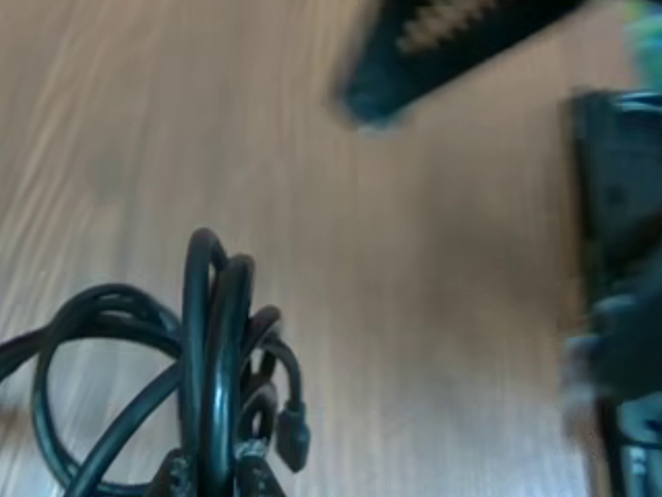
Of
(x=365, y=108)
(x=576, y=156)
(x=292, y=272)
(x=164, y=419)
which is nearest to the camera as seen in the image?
(x=365, y=108)

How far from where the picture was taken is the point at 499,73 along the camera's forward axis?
1.710 ft

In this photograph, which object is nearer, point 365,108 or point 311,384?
point 365,108

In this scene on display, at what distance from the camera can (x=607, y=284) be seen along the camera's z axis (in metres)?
0.428

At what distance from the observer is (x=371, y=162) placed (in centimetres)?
46.2

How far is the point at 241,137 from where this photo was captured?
17.72 inches

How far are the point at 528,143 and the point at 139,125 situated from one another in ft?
0.887

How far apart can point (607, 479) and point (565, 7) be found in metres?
0.297

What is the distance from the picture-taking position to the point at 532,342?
42.7cm

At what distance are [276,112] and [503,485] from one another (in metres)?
0.271

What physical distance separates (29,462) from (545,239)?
34.2 cm

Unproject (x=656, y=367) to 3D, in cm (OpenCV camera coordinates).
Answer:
(4.7, 1.8, 10.7)

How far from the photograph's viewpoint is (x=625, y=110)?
49.3 centimetres

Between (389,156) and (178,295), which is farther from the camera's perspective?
(389,156)

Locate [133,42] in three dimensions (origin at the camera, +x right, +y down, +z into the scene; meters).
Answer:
(-0.142, -0.149, 0.469)

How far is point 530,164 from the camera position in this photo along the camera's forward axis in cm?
48.8

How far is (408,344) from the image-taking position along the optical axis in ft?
1.340

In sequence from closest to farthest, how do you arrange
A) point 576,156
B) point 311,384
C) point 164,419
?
point 164,419 < point 311,384 < point 576,156

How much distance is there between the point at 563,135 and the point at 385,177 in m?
0.139

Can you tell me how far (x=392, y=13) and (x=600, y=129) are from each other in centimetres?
35.7

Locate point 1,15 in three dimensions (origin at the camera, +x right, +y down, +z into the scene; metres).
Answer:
(-0.239, -0.170, 0.456)

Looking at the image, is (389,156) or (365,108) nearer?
(365,108)

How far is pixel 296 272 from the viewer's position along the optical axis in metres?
0.414
